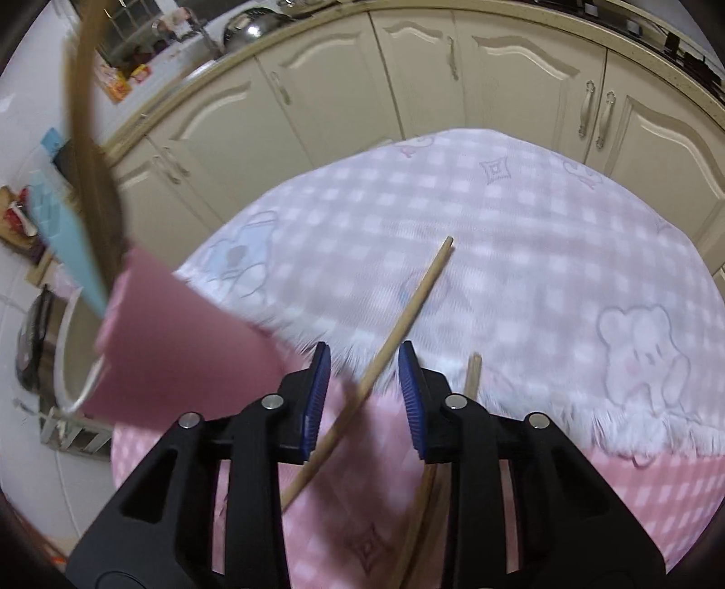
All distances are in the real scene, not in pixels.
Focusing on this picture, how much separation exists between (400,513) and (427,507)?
1.4 cm

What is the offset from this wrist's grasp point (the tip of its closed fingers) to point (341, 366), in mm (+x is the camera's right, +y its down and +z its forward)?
(-14, 10, 15)

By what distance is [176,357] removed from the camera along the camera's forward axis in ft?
0.271

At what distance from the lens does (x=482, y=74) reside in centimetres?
53.8

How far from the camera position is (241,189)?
37.54 inches

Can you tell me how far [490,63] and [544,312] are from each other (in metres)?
0.692

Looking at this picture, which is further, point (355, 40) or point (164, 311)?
point (355, 40)

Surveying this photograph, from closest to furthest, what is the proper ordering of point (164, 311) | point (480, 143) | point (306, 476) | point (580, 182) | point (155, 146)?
point (164, 311)
point (306, 476)
point (580, 182)
point (480, 143)
point (155, 146)

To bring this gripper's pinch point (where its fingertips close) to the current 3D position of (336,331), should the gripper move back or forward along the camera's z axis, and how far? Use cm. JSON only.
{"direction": "forward", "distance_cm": 2.4}

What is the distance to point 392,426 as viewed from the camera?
125mm

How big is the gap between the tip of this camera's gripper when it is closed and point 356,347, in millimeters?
17

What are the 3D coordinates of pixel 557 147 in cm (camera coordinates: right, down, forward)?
(46.0, -31.7, 49.8)

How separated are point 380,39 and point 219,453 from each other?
1145 mm

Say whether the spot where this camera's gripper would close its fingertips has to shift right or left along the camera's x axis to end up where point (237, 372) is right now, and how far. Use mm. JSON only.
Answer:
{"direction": "left", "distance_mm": 60}

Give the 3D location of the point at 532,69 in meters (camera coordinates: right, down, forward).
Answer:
(0.368, -0.462, 0.400)

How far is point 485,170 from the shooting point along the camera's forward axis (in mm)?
181

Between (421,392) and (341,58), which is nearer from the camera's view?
(421,392)

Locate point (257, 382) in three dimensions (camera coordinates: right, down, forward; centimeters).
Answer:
(-5.5, 5.2, 12.9)

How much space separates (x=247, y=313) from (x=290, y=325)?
0.038 metres

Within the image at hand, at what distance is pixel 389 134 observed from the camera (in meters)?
1.132

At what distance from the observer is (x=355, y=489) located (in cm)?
11.2

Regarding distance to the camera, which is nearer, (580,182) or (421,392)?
(421,392)

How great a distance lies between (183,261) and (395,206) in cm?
113.9

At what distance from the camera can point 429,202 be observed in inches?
7.13

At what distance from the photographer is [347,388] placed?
5.49 inches

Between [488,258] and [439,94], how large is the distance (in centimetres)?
86.2

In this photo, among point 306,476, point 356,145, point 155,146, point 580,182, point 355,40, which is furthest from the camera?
point 356,145
